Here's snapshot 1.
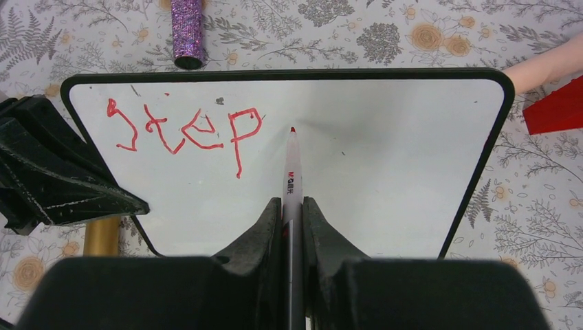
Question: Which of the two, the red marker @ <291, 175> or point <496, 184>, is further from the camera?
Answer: Point <496, 184>

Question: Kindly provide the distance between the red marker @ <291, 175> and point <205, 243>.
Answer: About 0.19 m

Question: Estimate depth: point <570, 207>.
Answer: About 0.33 m

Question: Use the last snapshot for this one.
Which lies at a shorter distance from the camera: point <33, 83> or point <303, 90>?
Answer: Point <303, 90>

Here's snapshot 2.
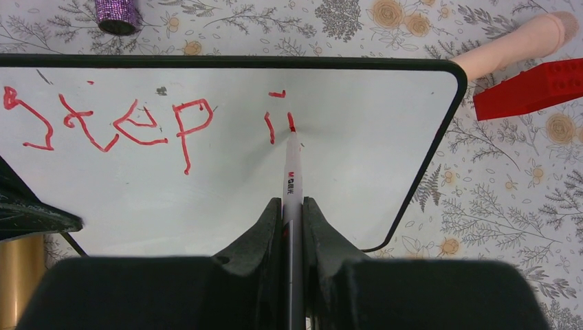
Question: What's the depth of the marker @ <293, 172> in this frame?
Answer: About 0.15 m

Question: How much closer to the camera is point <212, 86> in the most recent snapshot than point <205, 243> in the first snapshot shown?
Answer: 0.13 m

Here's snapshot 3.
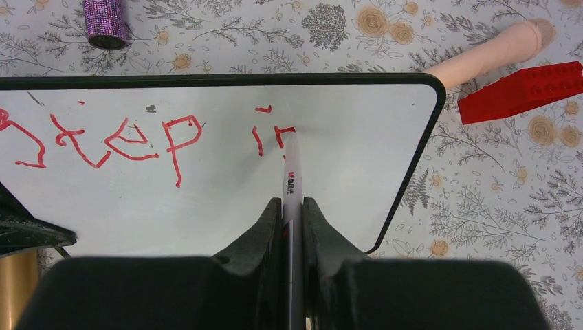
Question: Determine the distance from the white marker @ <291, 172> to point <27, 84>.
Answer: About 0.15 m

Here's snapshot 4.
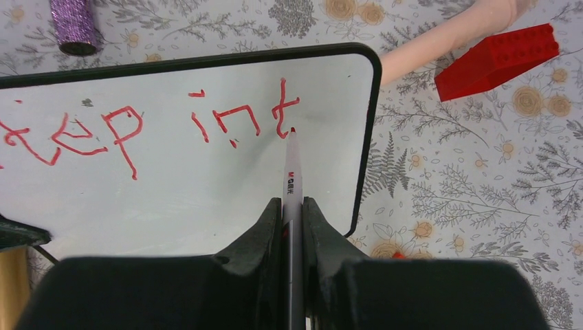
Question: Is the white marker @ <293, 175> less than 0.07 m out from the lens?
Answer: No

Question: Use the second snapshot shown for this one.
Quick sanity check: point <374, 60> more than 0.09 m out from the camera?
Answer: Yes

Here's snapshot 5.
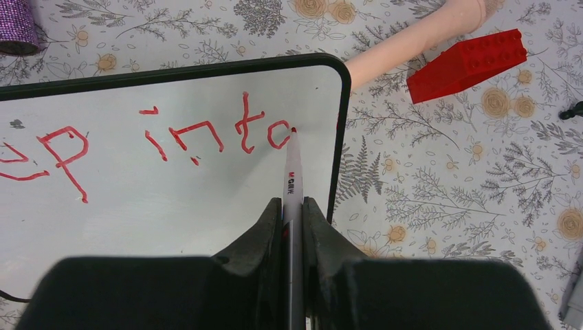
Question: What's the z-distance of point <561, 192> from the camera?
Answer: About 0.37 m

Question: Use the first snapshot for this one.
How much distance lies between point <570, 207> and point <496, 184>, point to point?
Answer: About 0.08 m

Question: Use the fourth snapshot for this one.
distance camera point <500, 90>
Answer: About 0.37 m

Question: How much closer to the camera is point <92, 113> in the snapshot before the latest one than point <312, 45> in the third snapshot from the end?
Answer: 0.18 m

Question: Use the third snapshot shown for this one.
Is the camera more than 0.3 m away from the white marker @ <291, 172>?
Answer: No

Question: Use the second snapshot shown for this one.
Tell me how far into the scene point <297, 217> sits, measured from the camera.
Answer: About 0.12 m

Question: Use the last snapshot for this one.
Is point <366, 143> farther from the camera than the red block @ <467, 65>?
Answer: Yes

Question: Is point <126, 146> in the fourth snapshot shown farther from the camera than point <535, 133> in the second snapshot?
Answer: No

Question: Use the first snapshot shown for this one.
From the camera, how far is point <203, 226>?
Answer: About 0.29 m

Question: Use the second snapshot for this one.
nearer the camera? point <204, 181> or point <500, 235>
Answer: Point <204, 181>

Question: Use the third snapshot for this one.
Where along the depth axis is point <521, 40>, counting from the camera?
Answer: About 0.34 m

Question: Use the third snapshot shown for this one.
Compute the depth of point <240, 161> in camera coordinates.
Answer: About 0.21 m

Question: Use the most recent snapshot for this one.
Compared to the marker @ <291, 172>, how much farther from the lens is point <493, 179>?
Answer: About 0.20 m

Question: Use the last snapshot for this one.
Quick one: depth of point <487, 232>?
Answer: About 0.36 m

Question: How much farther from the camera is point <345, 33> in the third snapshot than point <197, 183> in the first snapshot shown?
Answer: 0.12 m

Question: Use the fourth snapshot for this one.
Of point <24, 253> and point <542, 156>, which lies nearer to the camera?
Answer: Point <24, 253>

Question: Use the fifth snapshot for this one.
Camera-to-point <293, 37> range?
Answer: About 0.35 m

